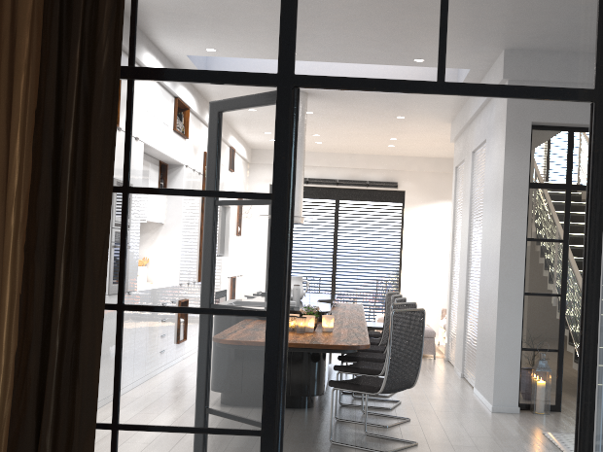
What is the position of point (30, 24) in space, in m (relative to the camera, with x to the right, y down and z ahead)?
(-1.08, -0.80, 3.58)

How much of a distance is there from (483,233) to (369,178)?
295 inches

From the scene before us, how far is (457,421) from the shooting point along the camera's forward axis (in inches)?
287

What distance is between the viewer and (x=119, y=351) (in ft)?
12.5

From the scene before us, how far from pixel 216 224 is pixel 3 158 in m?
0.89

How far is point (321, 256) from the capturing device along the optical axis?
1670 cm

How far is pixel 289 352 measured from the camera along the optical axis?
24.7ft

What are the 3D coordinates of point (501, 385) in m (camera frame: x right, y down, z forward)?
(1.84, 1.47, 7.80)

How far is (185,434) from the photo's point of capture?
3.78 meters

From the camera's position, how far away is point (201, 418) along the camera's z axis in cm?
378

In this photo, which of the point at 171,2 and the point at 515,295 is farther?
the point at 515,295

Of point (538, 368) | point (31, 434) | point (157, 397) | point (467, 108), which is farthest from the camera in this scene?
point (467, 108)

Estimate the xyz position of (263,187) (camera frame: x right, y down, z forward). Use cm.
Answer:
(-17, -17, 380)

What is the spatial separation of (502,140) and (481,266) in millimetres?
1515

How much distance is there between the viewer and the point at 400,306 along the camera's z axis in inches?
278

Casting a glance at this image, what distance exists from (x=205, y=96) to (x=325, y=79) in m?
0.53

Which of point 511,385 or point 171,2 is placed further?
point 511,385

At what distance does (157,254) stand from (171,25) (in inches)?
39.4

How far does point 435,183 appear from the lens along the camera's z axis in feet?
53.3

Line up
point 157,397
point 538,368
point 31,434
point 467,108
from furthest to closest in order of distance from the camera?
1. point 467,108
2. point 538,368
3. point 157,397
4. point 31,434

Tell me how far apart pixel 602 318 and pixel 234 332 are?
1563 mm

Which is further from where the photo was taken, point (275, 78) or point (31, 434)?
point (275, 78)

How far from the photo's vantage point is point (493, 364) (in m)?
7.87
